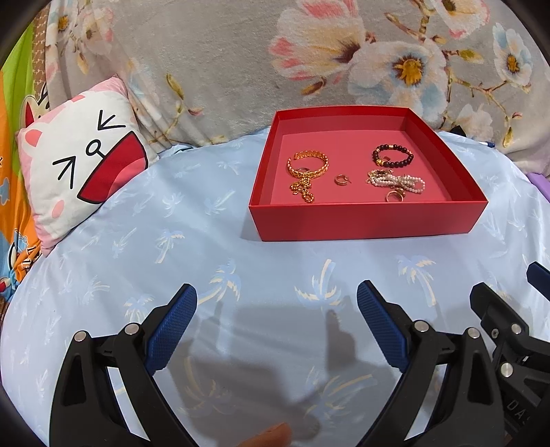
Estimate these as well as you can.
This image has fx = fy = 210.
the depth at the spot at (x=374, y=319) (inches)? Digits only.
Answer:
3.4
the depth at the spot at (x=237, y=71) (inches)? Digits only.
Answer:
12.9
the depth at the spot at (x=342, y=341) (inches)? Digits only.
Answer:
4.9
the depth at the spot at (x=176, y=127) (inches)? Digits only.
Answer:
17.2
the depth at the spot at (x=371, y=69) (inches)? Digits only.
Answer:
11.2
